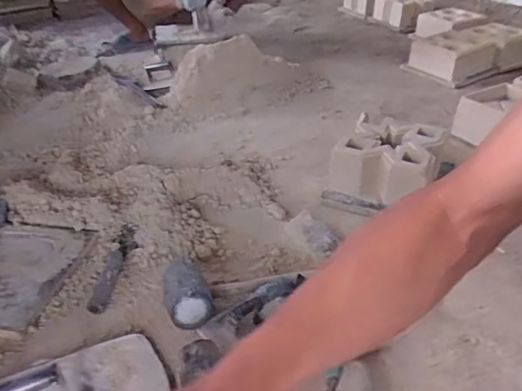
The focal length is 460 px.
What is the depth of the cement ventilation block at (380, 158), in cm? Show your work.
Endpoints: (332, 150), (438, 170)
Physical size ≈ 24.1 cm
Size in the image = √((438 − 332)² + (170 − 150)²) = 108 px
Distance from the camera = focal length × physical size / size in the image = 460 × 24.1 / 108 = 102.6 cm
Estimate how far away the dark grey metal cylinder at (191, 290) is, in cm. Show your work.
Endpoints: (187, 260), (187, 329)
Physical size ≈ 10.8 cm
Size in the image = 329 − 260 = 69 px
Distance from the camera = focal length × physical size / size in the image = 460 × 10.8 / 69 = 72.0 cm
